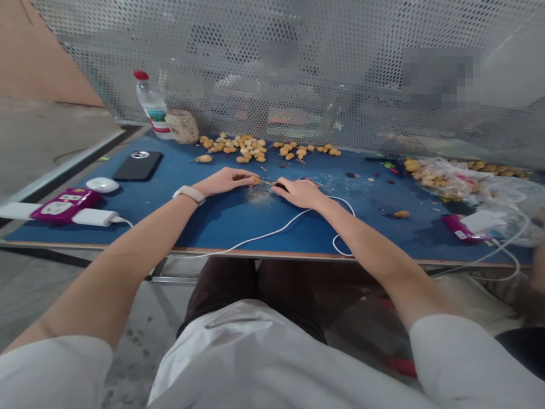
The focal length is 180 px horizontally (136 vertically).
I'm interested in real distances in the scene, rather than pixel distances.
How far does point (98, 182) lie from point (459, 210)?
3.230 feet

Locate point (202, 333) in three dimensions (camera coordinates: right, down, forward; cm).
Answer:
(-16.1, 39.2, 40.0)

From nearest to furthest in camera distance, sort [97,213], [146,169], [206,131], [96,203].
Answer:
1. [97,213]
2. [96,203]
3. [146,169]
4. [206,131]

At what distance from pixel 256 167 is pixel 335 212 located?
1.011ft

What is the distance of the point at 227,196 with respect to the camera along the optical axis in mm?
457

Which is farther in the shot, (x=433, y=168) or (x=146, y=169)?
(x=433, y=168)

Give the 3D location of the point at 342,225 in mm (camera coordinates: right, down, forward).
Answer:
(150, 59, 378)

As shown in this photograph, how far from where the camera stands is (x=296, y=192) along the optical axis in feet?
1.37

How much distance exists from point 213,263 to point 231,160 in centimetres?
45.2

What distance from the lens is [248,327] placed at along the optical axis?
39.6cm

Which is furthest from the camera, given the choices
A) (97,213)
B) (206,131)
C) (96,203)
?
(206,131)

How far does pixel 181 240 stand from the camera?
1.177 ft

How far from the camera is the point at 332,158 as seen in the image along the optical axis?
0.67m

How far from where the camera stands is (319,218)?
431 millimetres

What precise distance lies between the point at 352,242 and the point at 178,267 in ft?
3.70

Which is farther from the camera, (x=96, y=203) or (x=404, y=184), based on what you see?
(x=404, y=184)

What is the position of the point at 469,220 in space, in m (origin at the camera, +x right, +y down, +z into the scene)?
(0.504, 0.053, 0.445)

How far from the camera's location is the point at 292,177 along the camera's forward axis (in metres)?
0.55

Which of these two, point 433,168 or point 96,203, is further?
point 433,168

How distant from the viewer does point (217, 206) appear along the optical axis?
43.1 cm

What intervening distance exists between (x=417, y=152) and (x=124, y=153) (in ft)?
3.84

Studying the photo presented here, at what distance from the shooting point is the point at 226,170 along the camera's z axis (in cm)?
43.5

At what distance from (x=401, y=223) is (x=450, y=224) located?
13.8 cm
